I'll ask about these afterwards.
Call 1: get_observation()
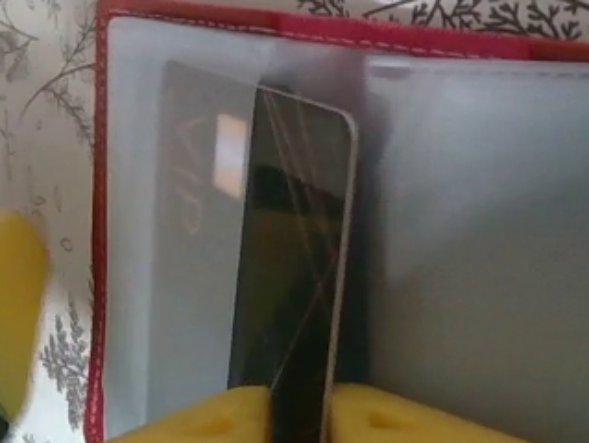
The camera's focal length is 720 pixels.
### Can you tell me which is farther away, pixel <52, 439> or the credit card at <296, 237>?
pixel <52, 439>

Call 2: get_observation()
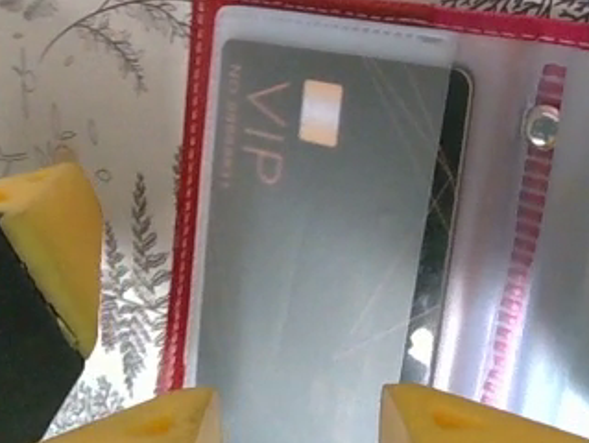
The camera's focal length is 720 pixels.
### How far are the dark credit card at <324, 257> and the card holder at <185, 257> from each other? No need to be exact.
42mm

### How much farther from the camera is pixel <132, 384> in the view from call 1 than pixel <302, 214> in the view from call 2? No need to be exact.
22mm

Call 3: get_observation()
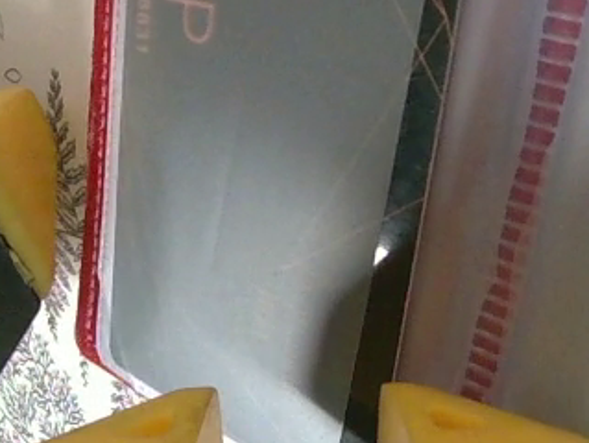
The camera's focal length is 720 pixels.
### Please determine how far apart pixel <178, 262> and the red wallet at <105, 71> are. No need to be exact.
35mm

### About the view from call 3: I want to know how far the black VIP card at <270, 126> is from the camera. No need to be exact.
100mm

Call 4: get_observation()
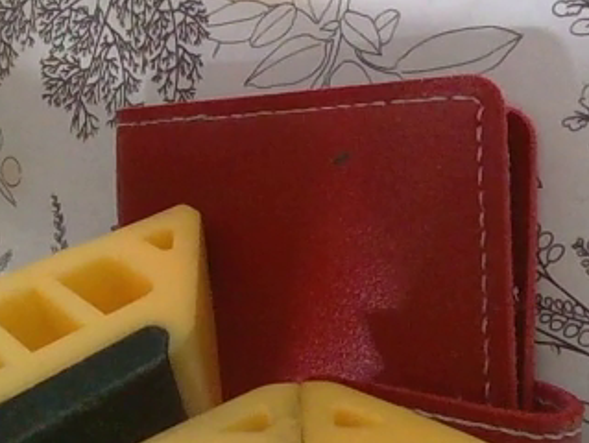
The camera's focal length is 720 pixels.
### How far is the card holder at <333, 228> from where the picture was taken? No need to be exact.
108mm

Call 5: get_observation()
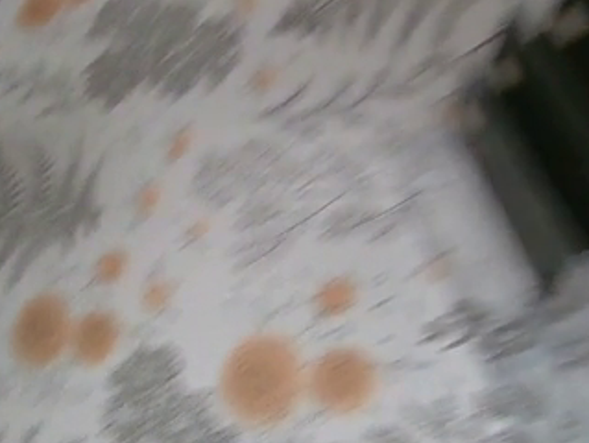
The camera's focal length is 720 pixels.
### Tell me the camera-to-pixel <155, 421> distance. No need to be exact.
371mm

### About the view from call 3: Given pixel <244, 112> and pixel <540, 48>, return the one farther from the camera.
pixel <244, 112>

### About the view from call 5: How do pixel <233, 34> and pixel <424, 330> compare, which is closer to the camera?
pixel <424, 330>

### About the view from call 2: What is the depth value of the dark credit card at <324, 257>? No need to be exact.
137mm

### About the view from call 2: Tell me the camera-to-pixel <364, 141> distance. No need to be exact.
127mm

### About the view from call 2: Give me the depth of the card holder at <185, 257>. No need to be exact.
167mm

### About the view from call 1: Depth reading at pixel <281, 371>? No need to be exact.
102mm

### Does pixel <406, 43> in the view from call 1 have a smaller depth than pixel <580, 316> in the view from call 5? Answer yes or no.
yes

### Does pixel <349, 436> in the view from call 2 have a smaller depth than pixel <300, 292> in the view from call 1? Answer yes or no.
no

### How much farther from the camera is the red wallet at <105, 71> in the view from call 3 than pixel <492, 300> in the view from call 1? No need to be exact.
42mm

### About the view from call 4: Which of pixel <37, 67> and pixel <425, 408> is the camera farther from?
pixel <37, 67>

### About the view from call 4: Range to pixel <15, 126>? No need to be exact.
168mm

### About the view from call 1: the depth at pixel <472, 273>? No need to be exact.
82mm

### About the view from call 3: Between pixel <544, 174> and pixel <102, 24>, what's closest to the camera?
pixel <544, 174>

